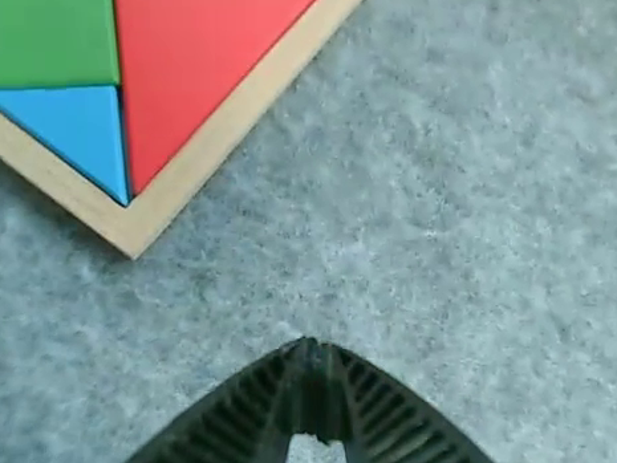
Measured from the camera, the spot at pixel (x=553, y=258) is 197 mm away.
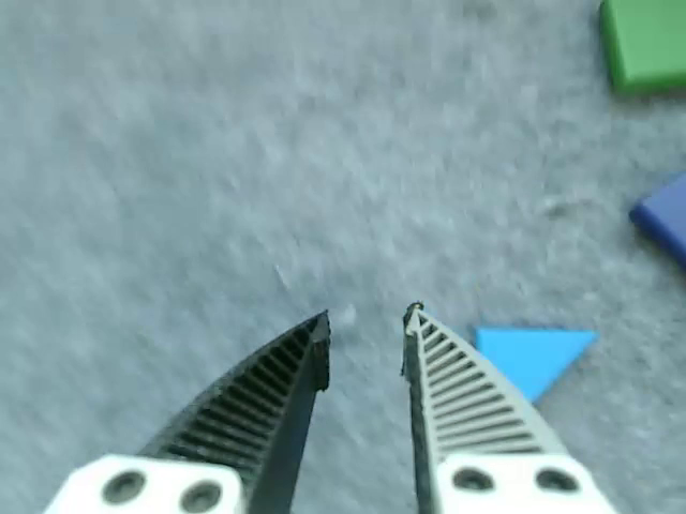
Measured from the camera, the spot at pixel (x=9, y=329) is 191 mm away.
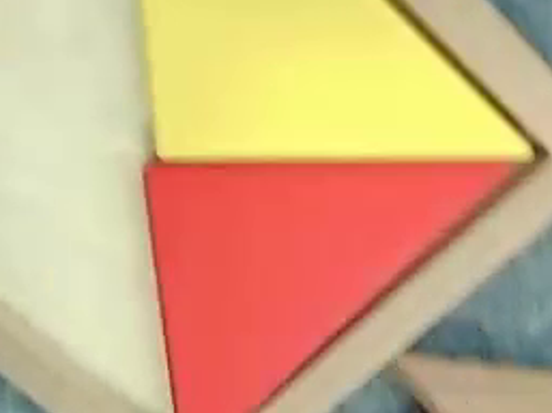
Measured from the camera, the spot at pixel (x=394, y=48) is 169 mm away.
